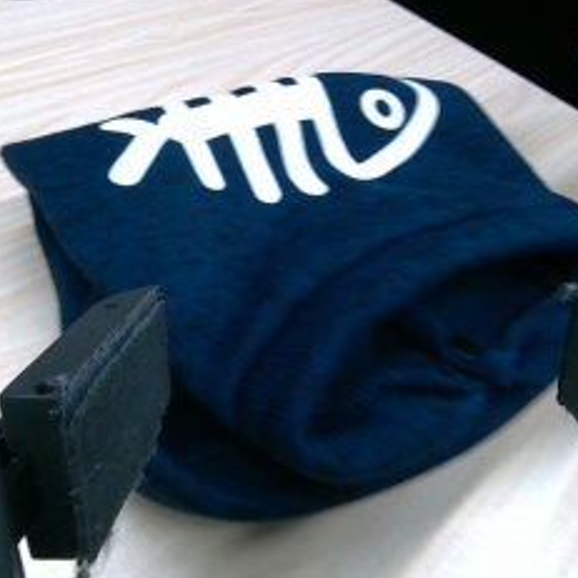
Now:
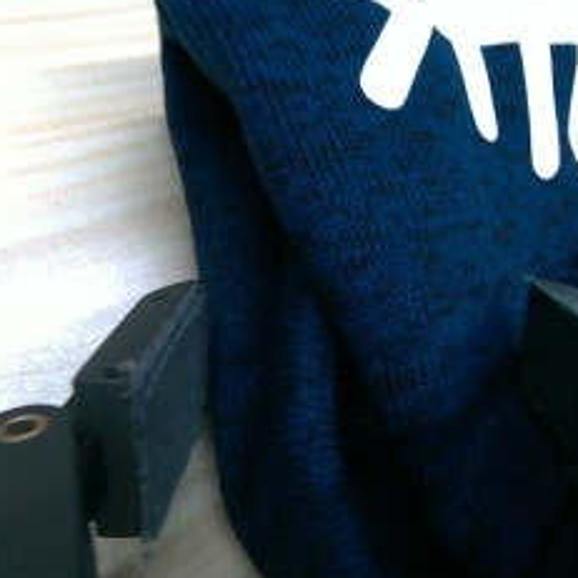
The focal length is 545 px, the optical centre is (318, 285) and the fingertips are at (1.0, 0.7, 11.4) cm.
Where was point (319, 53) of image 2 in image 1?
[85, 166]
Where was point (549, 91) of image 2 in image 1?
[259, 154]
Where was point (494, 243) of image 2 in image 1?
[216, 240]
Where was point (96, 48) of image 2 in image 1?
out of view
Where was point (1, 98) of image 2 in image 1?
out of view
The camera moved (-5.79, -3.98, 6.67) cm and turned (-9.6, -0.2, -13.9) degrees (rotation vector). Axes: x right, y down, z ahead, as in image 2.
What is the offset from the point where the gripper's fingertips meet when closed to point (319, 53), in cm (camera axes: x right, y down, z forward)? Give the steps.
In image 1: (85, 166)
Lens distortion: small
Without the rotation = (85, 166) rotated by (9.6, 0.2, 13.9) degrees = (122, 10)
Parallax in x = 122 - 319 = -197 px
Pixels from centre = 122 - 318 = -196 px
Depth = (focal length × move right - pixels from centre × move ahead) / parallax = (545 × (-5.79) - (-196) × 6.67) / (-197) = (-3155.55 - (-1307.32)) / (-197) = -1848.23 / (-197) = 9.4 cm
Right of the camera = (x - centre x) × depth / focal length = (319 - 318) × 9.4 / 545 = 0.0 cm
Down from the camera = (y - centre y) × depth / focal length = (53 - 285) × 9.4 / 545 = -4.0 cm
Offset = (right, down, depth) - fingertips = (0.0, -4.0, 9.4) - (1.0, 0.7, 11.4) = (-1.0, -4.7, -2.0) cm
If I closed now, would that point be between the fingertips? no
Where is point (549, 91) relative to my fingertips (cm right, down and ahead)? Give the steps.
In image 1: (259, 154)
Lens distortion: small
Without the rotation = (259, 154) rotated by (9.6, 0.2, 13.9) degrees = (304, 42)
Parallax in x = 304 - 549 = -245 px
Pixels from centre = 304 - 318 = -14 px
Depth = (focal length × move right - pixels from centre × move ahead) / parallax = (545 × (-5.79) - (-14) × 6.67) / (-245) = (-3155.55 - (-93.38)) / (-245) = -3062.17 / (-245) = 12.5 cm
Right of the camera = (x - centre x) × depth / focal length = (549 - 318) × 12.5 / 545 = 5.3 cm
Down from the camera = (y - centre y) × depth / focal length = (91 - 285) × 12.5 / 545 = -4.4 cm
Offset = (right, down, depth) - fingertips = (5.3, -4.4, 12.5) - (1.0, 0.7, 11.4) = (4.3, -5.1, 1.1) cm
If I closed now, would that point be between the fingertips? no
